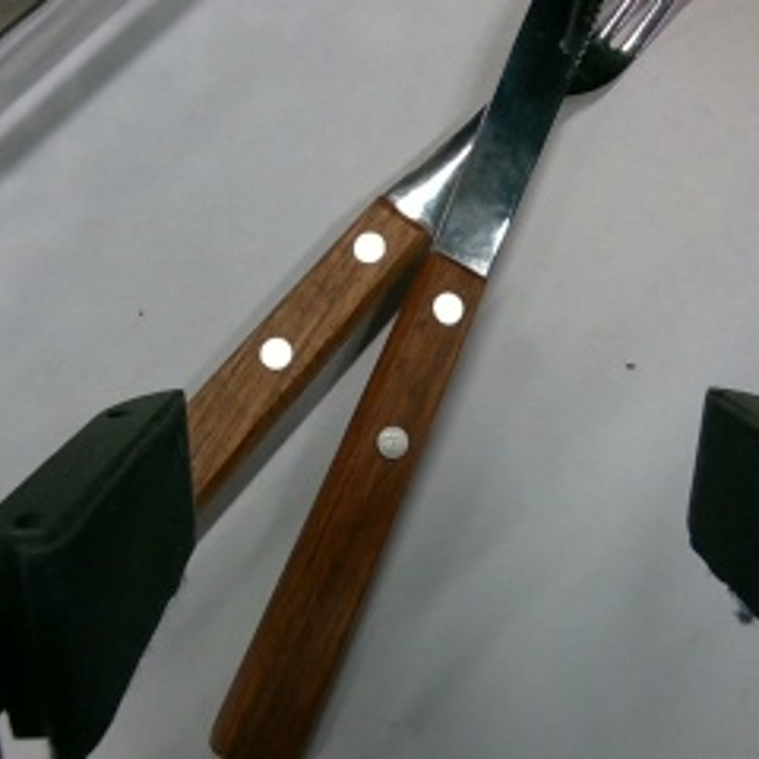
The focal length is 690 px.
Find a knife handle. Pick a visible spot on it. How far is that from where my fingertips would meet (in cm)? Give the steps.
Where the fingertips would meet: pixel (451, 419), depth ~ 11.2 cm
Knife handle: pixel (264, 725), depth ~ 11.7 cm
Forward = object depth - fingertip depth = 11.7 - 11.2 = 0.5 cm
Right of the fingertips ~ -3.2 cm
Down from the fingertips ~ 5.3 cm
Total distance = sqrt(forward**2 + right**2 + down**2) = sqrt(0.5**2 + (-3.2)**2 + 5.3**2) = 6.2 cm
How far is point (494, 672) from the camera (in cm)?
12.8
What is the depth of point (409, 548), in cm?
13.2
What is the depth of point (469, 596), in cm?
13.0
